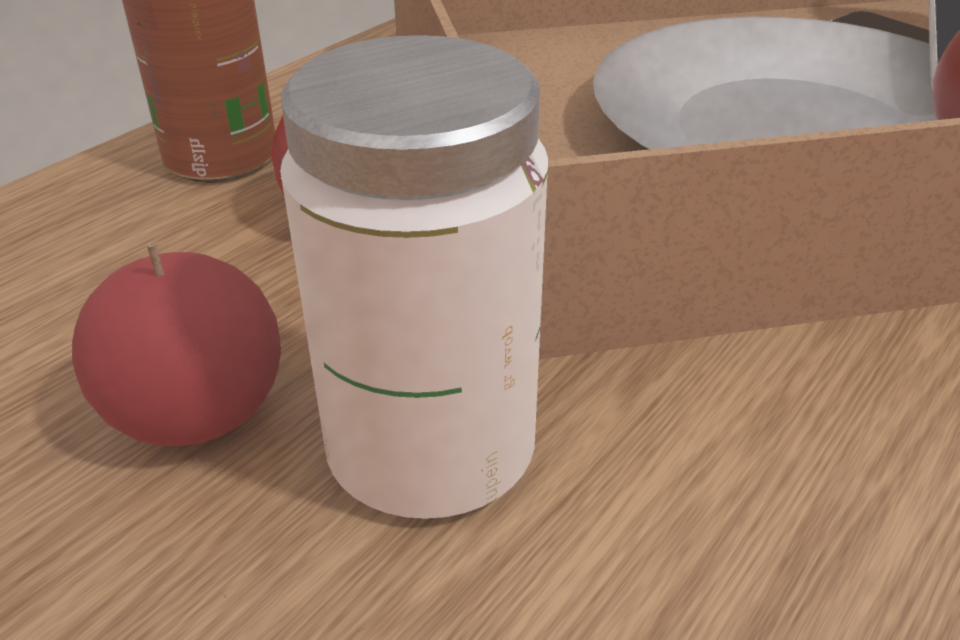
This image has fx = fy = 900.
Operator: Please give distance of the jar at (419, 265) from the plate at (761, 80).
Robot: approx. 34.4 cm
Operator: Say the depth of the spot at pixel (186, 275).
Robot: approx. 25.8 cm
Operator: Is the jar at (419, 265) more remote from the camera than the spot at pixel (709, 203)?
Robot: nope
